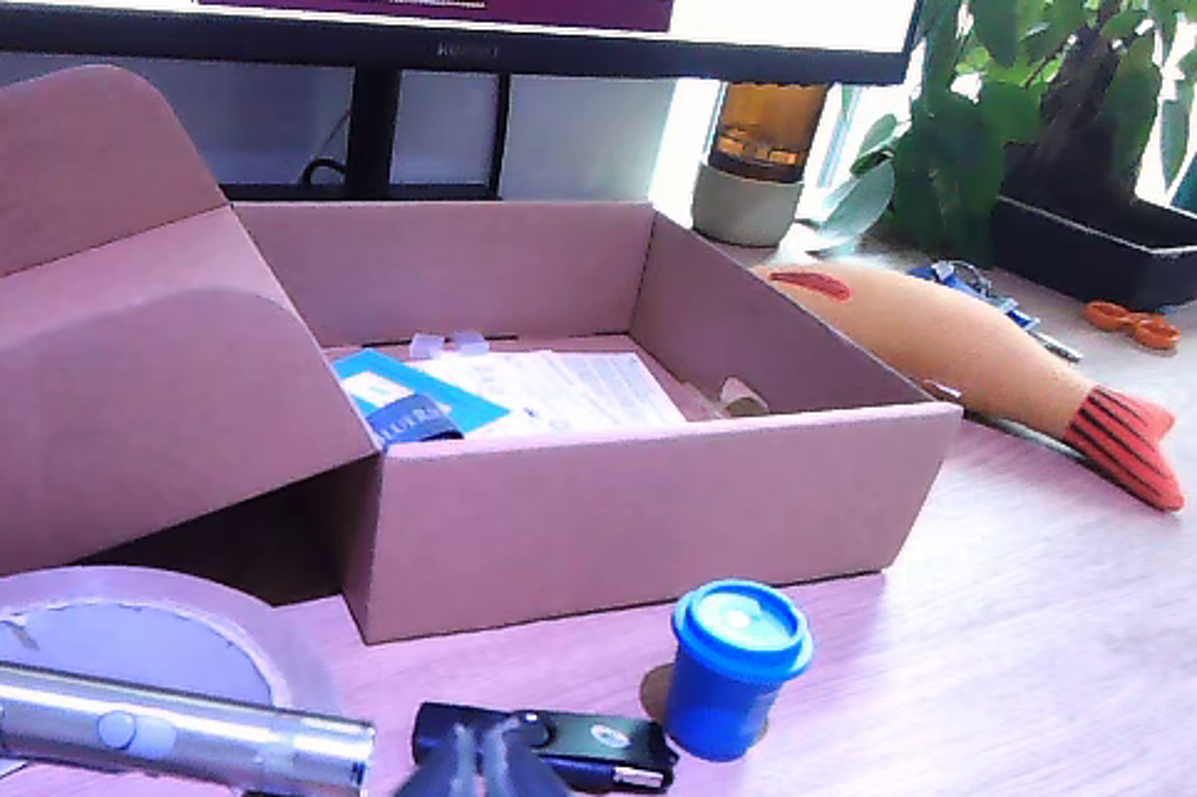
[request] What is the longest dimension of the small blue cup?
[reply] About 49 mm.
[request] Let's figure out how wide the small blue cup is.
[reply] About 31 mm.
